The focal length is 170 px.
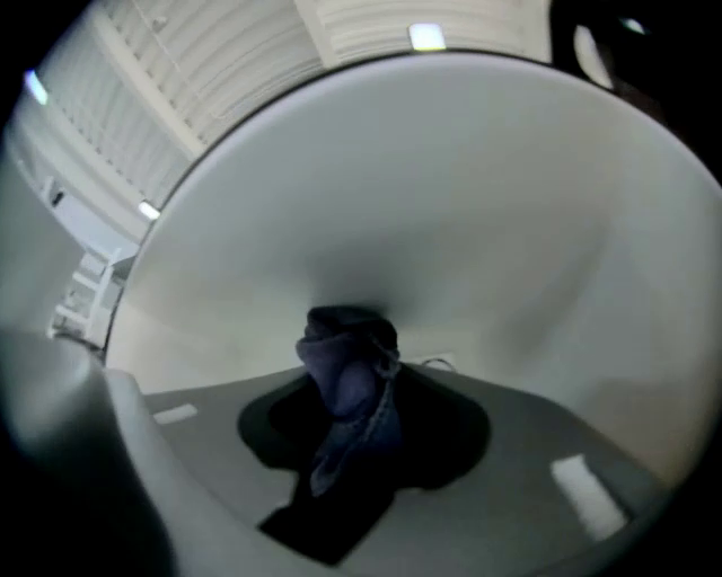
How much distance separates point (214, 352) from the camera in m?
0.198
